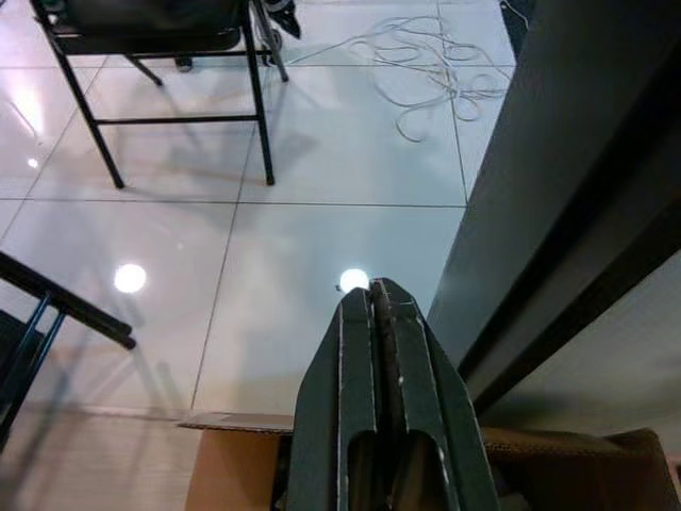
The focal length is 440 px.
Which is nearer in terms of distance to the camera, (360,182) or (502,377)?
(502,377)

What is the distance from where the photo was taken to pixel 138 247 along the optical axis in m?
0.973

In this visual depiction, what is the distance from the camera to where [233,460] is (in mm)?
444

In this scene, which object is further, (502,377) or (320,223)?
(320,223)

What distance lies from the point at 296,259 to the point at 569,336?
713mm

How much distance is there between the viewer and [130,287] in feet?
3.025

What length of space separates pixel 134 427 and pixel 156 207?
19.58 inches

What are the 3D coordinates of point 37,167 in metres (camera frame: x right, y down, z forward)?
(-0.785, -0.226, 1.109)

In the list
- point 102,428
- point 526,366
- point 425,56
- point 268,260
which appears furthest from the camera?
point 425,56

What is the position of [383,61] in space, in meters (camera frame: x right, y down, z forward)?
(0.116, -0.565, 1.260)

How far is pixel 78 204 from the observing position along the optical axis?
3.410 ft

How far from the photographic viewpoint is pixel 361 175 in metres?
1.057

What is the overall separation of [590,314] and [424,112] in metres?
0.996

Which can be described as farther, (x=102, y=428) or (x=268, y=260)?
(x=268, y=260)

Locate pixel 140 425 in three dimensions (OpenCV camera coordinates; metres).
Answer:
(-0.367, 0.308, 0.785)

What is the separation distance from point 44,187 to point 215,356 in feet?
2.137

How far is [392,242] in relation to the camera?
3.148 ft

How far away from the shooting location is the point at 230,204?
102.7 cm

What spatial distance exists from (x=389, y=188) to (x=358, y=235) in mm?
151

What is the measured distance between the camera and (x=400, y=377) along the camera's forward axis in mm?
71

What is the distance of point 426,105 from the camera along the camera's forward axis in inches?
45.93

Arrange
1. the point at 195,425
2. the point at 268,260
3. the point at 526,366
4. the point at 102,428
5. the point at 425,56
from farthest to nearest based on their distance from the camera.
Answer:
the point at 425,56, the point at 268,260, the point at 102,428, the point at 195,425, the point at 526,366

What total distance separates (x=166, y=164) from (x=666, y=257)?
1.107 m
